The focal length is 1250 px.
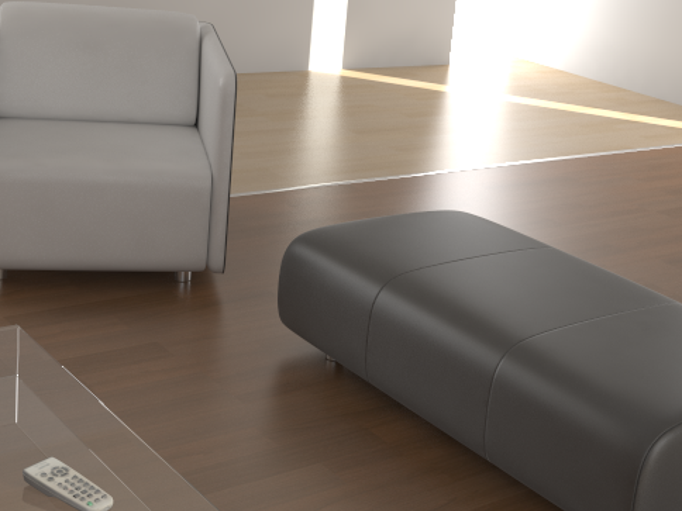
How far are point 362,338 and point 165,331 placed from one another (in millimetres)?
661

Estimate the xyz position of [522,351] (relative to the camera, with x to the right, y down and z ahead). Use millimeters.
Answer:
(387, 204, 2669)

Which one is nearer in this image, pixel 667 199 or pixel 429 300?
pixel 429 300

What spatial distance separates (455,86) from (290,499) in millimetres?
4687

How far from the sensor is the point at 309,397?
10.3 ft

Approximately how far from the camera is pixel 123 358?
3270mm

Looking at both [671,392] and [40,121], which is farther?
[40,121]

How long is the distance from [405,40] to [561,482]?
5.21m

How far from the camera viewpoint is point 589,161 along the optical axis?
5.67 m

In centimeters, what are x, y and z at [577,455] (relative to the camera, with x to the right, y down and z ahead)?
(47, 40, 250)

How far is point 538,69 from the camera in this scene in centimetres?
783

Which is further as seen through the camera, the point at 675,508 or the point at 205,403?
the point at 205,403

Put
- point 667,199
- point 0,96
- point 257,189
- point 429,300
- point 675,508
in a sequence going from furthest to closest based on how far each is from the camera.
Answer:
point 667,199
point 257,189
point 0,96
point 429,300
point 675,508

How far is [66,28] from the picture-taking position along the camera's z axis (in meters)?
4.03

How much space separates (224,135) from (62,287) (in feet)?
2.12

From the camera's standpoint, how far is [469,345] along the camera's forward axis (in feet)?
9.03

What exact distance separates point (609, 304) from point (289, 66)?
14.4ft

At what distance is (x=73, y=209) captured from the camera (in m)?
3.57

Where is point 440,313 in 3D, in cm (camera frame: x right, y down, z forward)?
(23, 13, 286)

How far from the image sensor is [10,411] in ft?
7.56

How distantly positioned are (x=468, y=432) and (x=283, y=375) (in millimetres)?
643

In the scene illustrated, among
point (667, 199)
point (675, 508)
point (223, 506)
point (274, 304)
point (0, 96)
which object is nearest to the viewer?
point (675, 508)

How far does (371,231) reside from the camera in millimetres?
3310
